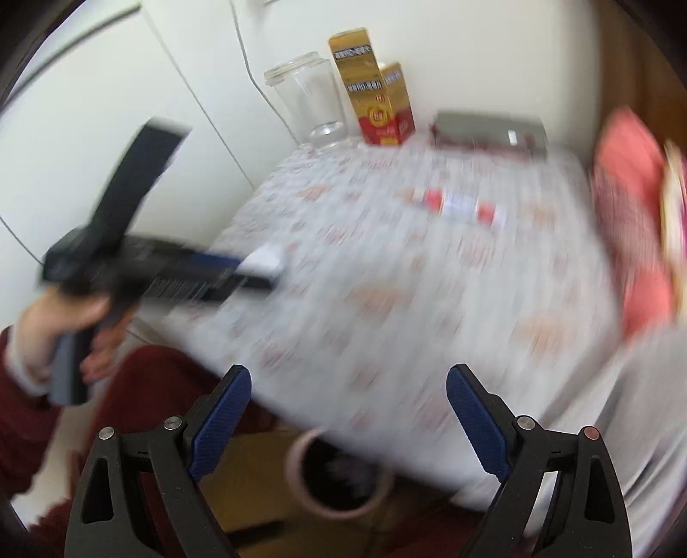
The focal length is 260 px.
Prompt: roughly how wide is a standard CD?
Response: A standard CD is about 12 cm across.

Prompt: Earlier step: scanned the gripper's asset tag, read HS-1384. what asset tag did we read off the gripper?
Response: The gripper's asset tag read HS-1384.

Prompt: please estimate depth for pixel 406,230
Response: 23.5 cm.

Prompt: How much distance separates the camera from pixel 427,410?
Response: 14.9 cm.

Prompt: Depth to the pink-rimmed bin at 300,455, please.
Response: 40.4 cm.

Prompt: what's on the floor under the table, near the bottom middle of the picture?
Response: It's a round bin with a pinkish rim and a dark inside.

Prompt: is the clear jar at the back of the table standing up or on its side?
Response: standing upright

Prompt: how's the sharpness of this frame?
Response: blurry, especially the hand-held device

